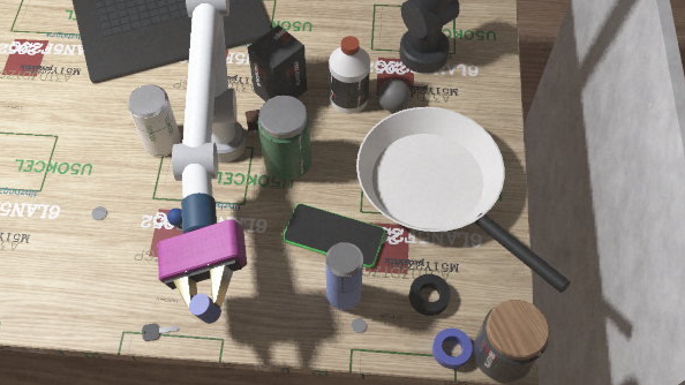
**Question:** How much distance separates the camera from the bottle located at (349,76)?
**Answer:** 124.3cm from the camera.

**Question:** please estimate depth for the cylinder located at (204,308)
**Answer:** That's 96.6cm.

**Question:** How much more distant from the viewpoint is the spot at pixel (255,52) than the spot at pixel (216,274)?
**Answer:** By about 25.2cm.

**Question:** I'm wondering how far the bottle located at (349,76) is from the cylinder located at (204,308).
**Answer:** About 48.1cm apart.

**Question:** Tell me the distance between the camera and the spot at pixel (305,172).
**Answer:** It's 125.9cm away.

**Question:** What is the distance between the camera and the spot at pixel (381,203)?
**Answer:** Somewhere near 123.6cm.

